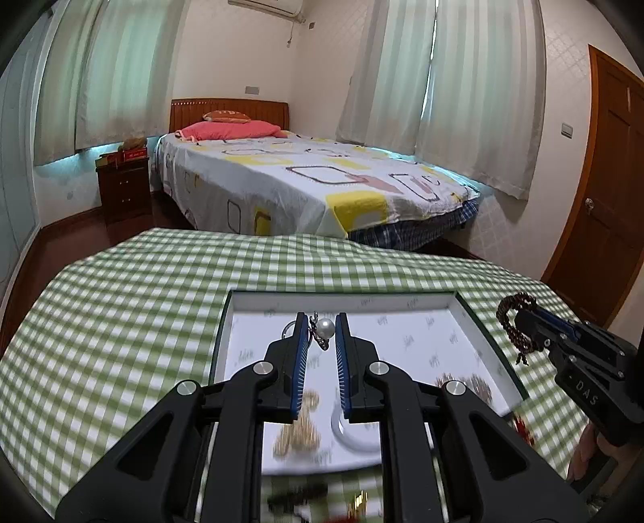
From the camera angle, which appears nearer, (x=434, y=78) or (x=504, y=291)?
(x=504, y=291)

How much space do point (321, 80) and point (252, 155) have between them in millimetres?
1845

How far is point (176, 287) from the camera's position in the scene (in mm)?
321

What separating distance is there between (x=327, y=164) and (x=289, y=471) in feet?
3.142

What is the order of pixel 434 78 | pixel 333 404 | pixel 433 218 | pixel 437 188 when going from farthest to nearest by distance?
1. pixel 434 78
2. pixel 437 188
3. pixel 433 218
4. pixel 333 404

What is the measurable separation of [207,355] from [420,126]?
195.4 cm

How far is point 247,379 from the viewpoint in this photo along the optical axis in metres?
0.067

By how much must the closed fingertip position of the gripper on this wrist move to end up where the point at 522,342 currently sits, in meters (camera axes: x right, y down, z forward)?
(0.162, 0.032, 0.013)

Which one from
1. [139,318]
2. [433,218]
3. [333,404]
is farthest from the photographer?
[433,218]

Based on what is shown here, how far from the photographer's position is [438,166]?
1.550 meters

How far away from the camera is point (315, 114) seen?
228.8cm

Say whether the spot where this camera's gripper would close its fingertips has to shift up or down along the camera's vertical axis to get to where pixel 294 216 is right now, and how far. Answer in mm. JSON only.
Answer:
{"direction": "up", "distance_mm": 139}

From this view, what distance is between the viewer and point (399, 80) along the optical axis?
4.844 feet

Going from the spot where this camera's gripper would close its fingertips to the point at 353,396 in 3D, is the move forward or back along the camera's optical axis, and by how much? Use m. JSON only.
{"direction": "back", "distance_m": 0.065}

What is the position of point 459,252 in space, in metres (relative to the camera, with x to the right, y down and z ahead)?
(1.028, -0.050, 1.658)

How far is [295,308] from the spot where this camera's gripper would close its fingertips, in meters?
0.188

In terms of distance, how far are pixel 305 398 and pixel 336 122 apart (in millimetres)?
2427

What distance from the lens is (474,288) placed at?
424 mm

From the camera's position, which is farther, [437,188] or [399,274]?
[437,188]

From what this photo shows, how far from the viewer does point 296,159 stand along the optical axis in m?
0.963

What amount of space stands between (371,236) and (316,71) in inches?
95.17

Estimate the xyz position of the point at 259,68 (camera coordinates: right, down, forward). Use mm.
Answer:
(-683, -2073, 2033)

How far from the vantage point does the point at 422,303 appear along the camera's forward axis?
0.345 m

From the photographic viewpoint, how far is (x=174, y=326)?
0.260 m

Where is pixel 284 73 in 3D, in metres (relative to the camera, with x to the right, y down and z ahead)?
(-0.436, -2.150, 2.253)

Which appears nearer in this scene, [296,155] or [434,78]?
[296,155]

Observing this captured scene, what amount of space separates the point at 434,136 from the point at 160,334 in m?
1.868
